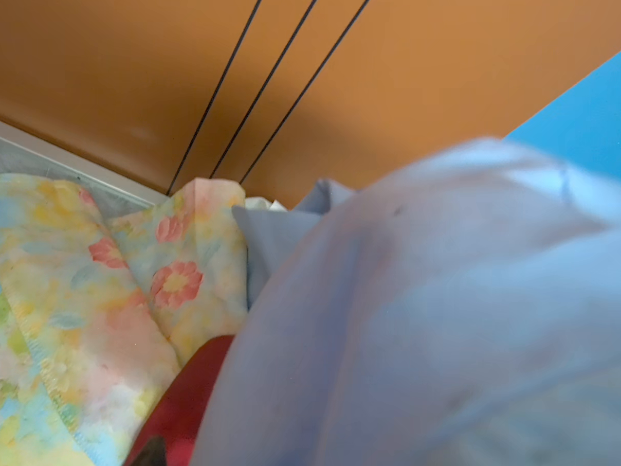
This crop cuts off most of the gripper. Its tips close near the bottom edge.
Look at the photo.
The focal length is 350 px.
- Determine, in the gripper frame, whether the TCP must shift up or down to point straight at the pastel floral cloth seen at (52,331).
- Down.
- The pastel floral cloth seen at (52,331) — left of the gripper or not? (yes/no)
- Yes.
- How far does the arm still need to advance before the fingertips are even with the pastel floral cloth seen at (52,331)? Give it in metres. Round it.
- Roughly 0.13m.
